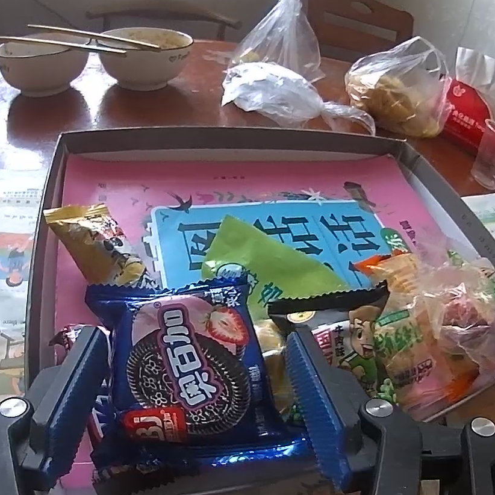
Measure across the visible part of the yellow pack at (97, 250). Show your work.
Actual size ≈ 2.8 cm
Edges: (76, 265), (123, 232)
Apparent size = √((123 − 76)² + (265 − 232)²) = 57 px
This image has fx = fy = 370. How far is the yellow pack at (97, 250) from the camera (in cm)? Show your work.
Depth = focal length × actual size ÷ apparent size = 370 × 2.8 ÷ 57 = 18.2 cm
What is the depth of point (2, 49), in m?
0.35
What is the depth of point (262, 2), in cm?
110.1
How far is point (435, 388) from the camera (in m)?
0.14
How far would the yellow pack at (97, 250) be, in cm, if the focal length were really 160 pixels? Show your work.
Depth = focal length × actual size ÷ apparent size = 160 × 2.8 ÷ 57 = 7.9 cm
